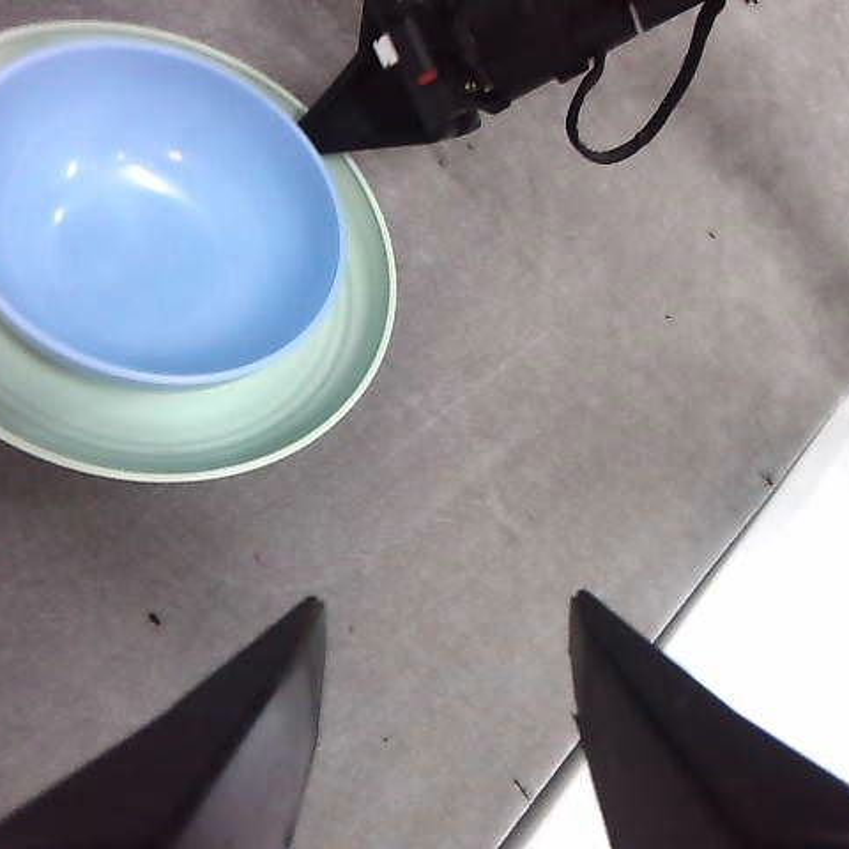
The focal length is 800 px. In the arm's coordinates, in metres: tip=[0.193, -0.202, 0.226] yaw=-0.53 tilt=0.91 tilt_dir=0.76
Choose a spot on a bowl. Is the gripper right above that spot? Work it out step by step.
Bowl: pixel (137, 206)
Where the gripper would land: (268, 765)
Offset right in the image ≈ -0.082 m
Offset up in the image ≈ 0.211 m
Image right, in the arm's axes = (cos(yaw), sin(yaw)) = (cos(-0.53), sin(-0.53)) = (0.863, -0.506)
Image up, in the arm's axes = (-sin(yaw), cos(yaw)) = (0.506, 0.863)
Move = offset right × image right + offset up × image up = -0.082 × (0.863, -0.506) + 0.211 × (0.506, 0.863) = (0.036, 0.224) m
Target = tip + move = (0.193, -0.202) + (0.036, 0.224) = (0.229, 0.022) m
Distance to move = √(0.036² + 0.224²) = 0.227 m
Lined up (within 0.02 m)? 0.227 ≥ 0.02, so no
